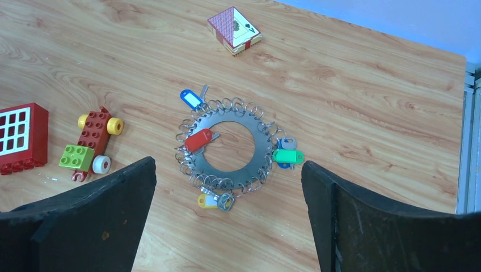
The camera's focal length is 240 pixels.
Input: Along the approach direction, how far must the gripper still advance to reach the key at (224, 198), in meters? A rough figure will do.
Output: The approach-axis offset between the TCP and the key at (224, 198) is 0.07 meters.
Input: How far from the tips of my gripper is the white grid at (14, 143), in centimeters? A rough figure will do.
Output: The Euclidean distance from the gripper fingertips to the white grid at (14, 143) is 39 centimeters.
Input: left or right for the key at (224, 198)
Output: The key at (224, 198) lies to the gripper's left.
